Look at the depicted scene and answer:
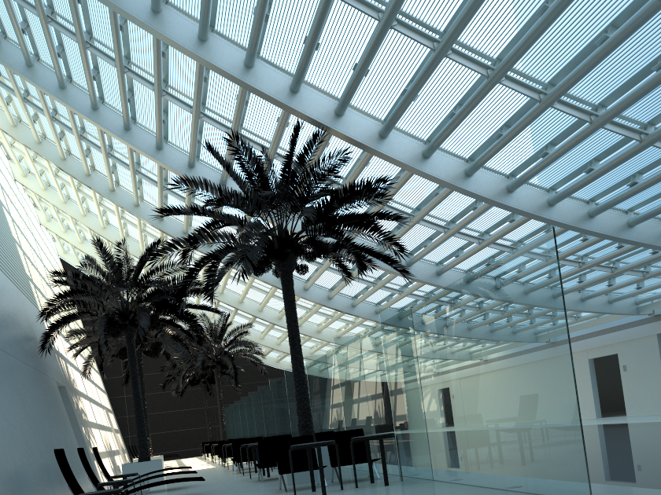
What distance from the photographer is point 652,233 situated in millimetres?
15218

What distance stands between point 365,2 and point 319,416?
8418 mm

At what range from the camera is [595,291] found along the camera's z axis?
68.0ft

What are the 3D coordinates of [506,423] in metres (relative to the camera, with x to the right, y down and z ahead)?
(2.02, 1.99, 7.64)

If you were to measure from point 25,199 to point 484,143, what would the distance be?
82.7 ft

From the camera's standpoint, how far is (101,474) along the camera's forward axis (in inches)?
852

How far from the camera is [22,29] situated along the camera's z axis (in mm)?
18019

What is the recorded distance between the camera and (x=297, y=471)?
11.0 metres

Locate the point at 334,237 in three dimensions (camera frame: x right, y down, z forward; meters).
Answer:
(0.07, -0.17, 13.15)

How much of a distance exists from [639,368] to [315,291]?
11.6m

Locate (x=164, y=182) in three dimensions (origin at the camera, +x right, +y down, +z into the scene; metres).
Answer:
(-5.26, -1.99, 22.54)

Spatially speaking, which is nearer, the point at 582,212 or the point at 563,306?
the point at 563,306

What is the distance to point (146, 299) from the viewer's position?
19.3 m

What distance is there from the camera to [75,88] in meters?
19.5

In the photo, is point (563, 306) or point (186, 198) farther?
point (186, 198)

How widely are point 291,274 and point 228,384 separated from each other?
30.4 m

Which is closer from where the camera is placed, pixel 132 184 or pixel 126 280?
pixel 126 280

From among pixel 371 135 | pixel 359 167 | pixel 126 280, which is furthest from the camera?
pixel 126 280

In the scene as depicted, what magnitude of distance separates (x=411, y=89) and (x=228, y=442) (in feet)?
50.8

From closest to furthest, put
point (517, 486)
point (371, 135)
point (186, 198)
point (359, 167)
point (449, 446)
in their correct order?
1. point (517, 486)
2. point (449, 446)
3. point (371, 135)
4. point (359, 167)
5. point (186, 198)

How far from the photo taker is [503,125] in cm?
1331

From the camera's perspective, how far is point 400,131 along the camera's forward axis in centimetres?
1459

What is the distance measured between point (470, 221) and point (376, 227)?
3.39m
